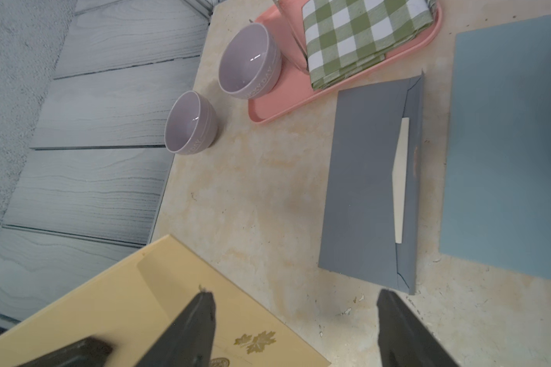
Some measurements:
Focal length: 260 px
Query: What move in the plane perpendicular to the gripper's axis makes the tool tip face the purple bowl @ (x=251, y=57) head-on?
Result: 8.0 centimeters to the left, 1.9 centimeters up
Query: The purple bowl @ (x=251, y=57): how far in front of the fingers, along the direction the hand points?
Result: about 39.4 centimeters
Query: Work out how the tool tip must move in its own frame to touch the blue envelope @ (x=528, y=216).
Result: 19.2 centimeters to the right, 5.6 centimeters down, 11.0 centimeters forward
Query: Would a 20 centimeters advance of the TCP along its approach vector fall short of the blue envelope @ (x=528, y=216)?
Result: no
